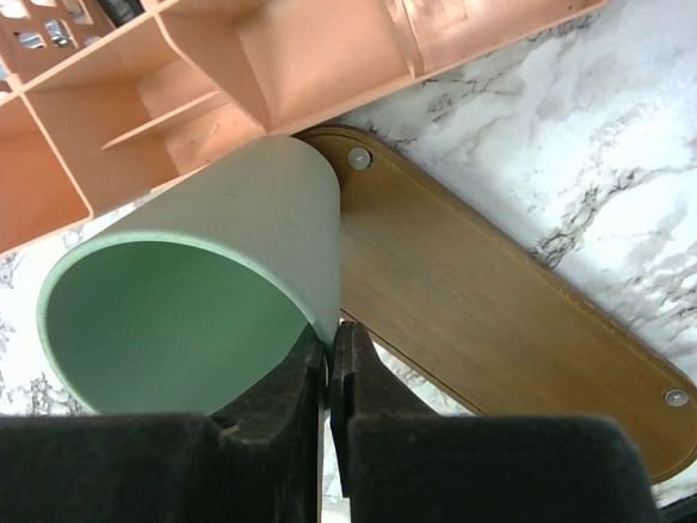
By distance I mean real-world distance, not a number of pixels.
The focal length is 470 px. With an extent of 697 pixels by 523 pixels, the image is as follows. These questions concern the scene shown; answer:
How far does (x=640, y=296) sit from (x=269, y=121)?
0.756ft

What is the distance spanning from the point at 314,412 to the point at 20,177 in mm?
291

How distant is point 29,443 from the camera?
0.033m

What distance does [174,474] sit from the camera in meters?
0.032

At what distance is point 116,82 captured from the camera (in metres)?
0.259

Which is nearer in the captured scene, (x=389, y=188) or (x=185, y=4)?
(x=185, y=4)

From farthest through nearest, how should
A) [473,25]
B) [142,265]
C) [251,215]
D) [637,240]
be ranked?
[637,240] → [473,25] → [142,265] → [251,215]

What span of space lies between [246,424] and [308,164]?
0.157 m

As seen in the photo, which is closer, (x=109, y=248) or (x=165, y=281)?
(x=109, y=248)

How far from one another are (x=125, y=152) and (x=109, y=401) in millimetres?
155

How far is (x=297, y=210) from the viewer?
6.17 inches

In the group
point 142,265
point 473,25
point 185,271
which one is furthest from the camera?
point 473,25

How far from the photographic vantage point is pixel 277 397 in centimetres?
8.6

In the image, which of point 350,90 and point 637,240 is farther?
point 637,240

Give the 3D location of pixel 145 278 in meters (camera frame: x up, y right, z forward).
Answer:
(-0.006, -0.073, 0.170)

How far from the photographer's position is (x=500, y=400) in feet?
0.940

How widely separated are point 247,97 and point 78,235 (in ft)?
0.664

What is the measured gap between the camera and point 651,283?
26.2 cm

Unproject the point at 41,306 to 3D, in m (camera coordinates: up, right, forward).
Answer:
(-0.012, -0.083, 0.126)

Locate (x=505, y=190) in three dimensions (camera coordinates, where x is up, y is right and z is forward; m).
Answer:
(0.040, 0.088, 0.262)

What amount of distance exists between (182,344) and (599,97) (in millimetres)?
228

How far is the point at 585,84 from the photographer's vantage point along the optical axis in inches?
9.17

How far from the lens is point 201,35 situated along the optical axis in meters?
0.205
